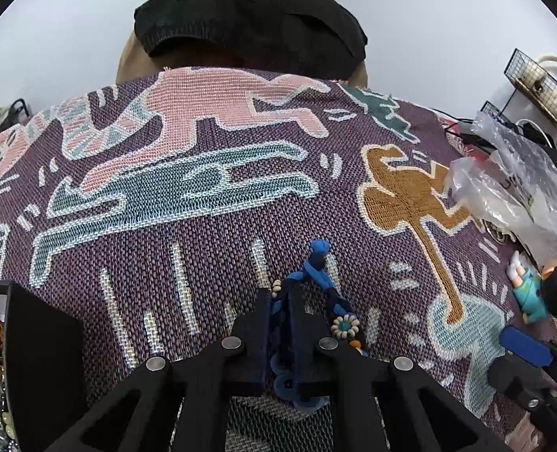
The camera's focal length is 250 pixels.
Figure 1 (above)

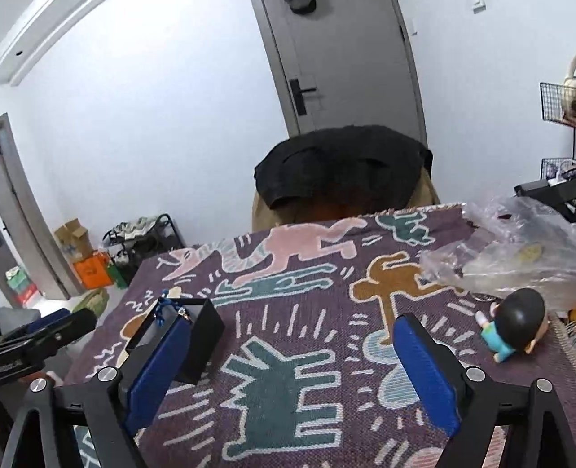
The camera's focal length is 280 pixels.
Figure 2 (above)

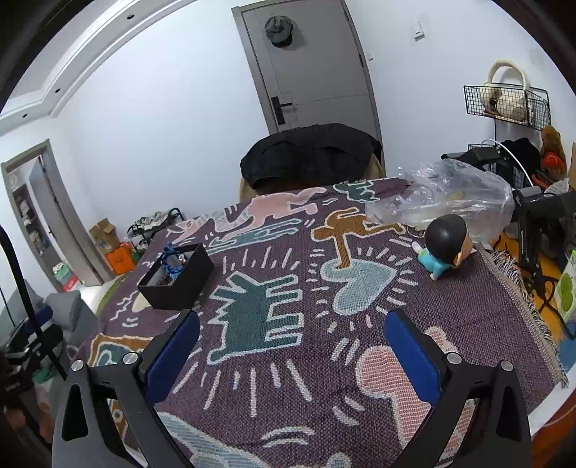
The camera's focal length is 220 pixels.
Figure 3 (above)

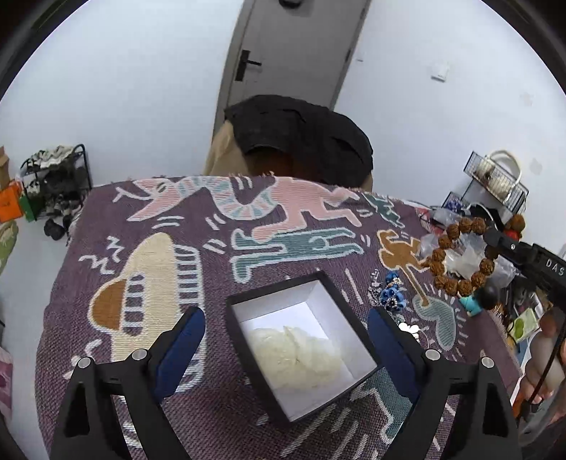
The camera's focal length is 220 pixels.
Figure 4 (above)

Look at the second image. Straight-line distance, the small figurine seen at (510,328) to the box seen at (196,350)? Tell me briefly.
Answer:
The distance is about 377 mm.
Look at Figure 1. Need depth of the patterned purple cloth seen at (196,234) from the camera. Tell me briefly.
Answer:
I'd say 144 mm.
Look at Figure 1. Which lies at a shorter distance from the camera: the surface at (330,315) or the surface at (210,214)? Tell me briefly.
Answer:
The surface at (330,315) is closer to the camera.
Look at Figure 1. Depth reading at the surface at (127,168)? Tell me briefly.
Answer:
It's about 164 mm away.
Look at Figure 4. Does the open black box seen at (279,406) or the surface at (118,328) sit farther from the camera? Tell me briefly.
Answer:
I'd go with the surface at (118,328).
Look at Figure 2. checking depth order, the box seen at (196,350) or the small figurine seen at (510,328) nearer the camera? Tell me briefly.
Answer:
The small figurine is nearer the lens.
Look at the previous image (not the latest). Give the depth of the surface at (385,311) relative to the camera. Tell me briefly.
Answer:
I'd estimate 247 mm.
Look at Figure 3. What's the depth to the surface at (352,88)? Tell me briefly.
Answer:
Approximately 1368 mm.
